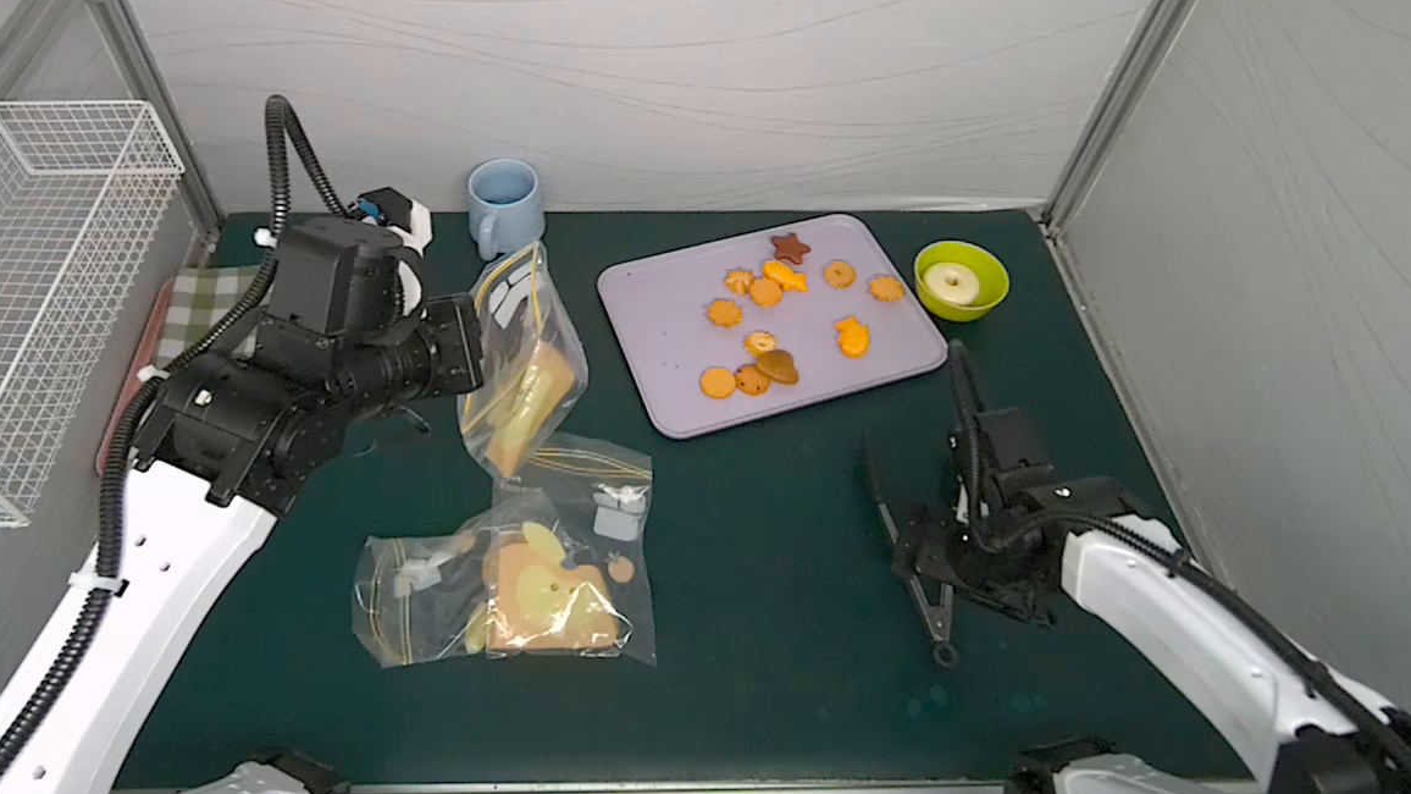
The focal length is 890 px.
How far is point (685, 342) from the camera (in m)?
1.097
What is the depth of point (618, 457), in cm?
98.5
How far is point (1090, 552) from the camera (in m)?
0.583
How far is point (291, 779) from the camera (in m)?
0.651
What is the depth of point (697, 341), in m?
1.104
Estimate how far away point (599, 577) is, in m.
0.895
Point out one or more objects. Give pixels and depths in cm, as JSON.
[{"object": "clear zip bag with duck", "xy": [515, 580], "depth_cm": 86.1}]
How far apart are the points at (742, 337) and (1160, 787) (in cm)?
61.7
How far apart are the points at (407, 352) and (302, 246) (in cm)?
11.5
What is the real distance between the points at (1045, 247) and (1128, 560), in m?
0.757
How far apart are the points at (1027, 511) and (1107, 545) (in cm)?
5.8
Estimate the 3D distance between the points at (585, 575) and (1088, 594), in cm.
45.8
